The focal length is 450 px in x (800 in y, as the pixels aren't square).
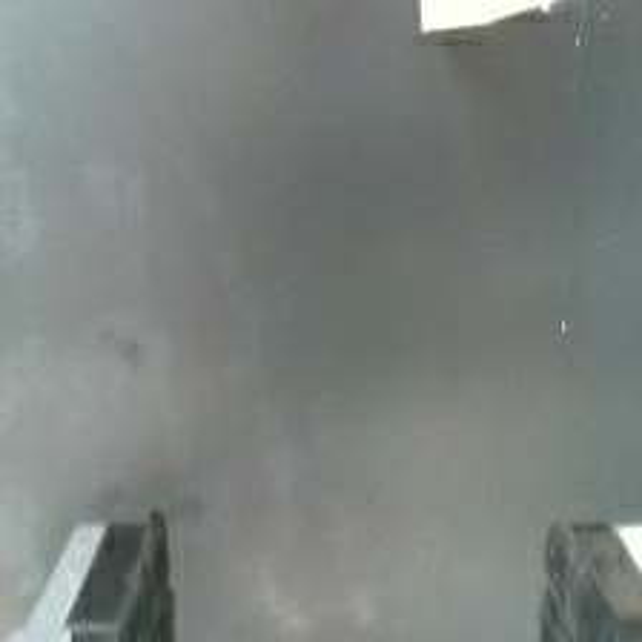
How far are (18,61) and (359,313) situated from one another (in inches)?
4.46

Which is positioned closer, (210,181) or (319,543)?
(210,181)

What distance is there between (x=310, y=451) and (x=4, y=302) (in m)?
0.104

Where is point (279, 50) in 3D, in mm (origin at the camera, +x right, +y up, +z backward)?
(-14, 46, -141)

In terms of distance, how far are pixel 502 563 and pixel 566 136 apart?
0.097 meters

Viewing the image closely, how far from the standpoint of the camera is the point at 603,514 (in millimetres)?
188

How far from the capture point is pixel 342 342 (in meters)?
0.160

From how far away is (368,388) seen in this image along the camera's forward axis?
0.541ft

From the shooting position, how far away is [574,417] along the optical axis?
17.8 cm

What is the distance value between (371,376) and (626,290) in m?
0.099

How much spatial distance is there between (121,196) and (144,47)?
0.088 ft

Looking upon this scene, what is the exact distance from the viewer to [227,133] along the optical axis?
0.470 ft

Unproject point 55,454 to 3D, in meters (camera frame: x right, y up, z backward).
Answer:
(-0.092, -0.026, -0.155)

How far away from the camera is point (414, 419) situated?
6.67 inches

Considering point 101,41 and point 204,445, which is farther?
point 204,445

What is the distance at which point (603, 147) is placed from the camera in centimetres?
16.0

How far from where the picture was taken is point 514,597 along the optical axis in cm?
19.0

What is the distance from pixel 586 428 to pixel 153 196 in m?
0.168

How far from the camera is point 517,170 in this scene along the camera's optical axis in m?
0.157

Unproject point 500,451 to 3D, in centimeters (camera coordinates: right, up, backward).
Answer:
(6.8, -3.0, -17.6)
